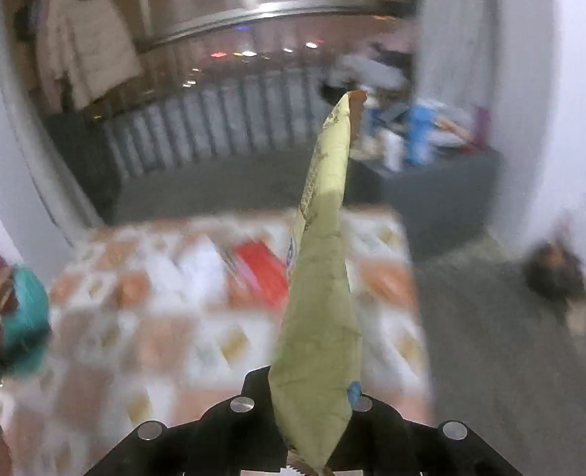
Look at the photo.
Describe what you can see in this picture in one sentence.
A yellowish, curved piece of material is in sharp focus near a black gripper with round fasteners, while a bed or table with a checked cover, a red item, a railing and assorted clutter appear blurred behind it.
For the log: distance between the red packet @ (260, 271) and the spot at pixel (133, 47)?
Roughly 1704 mm.
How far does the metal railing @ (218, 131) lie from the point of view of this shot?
Roughly 2170 mm.
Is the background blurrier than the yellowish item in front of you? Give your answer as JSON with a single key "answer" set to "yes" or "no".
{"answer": "yes"}
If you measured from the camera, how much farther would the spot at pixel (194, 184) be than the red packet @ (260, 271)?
Roughly 1510 mm.
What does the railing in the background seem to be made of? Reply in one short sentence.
The railing seems to be made of metal.
